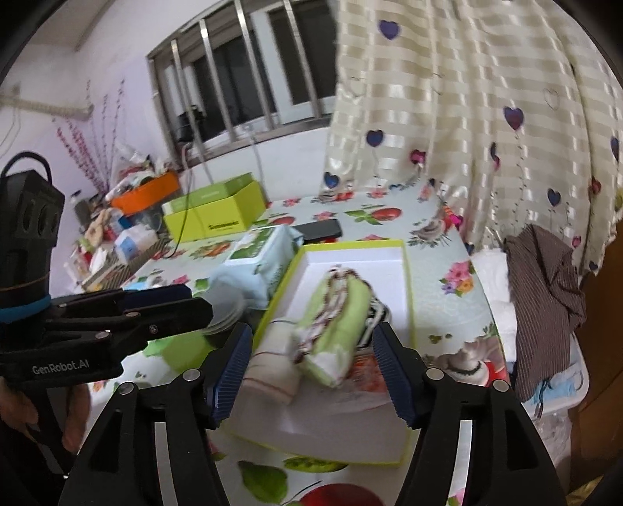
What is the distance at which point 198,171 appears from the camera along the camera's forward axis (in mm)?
730

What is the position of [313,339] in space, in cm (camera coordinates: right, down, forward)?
(0.2, 5.6, 17.4)

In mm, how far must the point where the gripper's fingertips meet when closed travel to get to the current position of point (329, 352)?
58

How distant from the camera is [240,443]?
164mm

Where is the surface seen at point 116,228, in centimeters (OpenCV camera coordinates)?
(-76.3, -14.3, 70.4)

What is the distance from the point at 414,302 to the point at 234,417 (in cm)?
23.6

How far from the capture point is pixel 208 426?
6.0cm

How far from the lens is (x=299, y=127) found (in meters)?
0.571

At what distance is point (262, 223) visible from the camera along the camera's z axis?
59.9cm

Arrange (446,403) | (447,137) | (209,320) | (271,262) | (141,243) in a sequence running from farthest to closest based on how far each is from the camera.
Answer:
1. (141,243)
2. (447,137)
3. (271,262)
4. (209,320)
5. (446,403)

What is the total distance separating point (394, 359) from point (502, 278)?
1.676 feet

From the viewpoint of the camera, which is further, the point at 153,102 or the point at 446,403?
the point at 153,102

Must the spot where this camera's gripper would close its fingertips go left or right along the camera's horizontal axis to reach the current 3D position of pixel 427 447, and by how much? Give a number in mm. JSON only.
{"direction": "right", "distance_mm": 29}

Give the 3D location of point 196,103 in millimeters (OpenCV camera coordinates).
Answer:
(-433, -612, 683)

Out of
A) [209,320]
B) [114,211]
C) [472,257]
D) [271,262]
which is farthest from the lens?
[114,211]

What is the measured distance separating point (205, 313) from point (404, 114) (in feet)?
1.741

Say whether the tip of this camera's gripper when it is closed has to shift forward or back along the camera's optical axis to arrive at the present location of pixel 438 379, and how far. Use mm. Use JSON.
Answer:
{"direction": "back", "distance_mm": 60}

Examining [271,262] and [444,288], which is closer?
[444,288]

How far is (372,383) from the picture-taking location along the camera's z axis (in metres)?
0.177

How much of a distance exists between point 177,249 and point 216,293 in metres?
0.437

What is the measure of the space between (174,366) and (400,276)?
11.30 inches

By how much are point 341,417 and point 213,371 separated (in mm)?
144

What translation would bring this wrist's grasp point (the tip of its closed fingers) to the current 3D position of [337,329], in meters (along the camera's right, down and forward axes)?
(0.021, 0.016, 0.062)

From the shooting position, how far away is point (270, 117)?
579mm

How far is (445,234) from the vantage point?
0.325 meters

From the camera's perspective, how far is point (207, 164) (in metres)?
0.706

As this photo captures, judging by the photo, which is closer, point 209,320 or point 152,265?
point 209,320
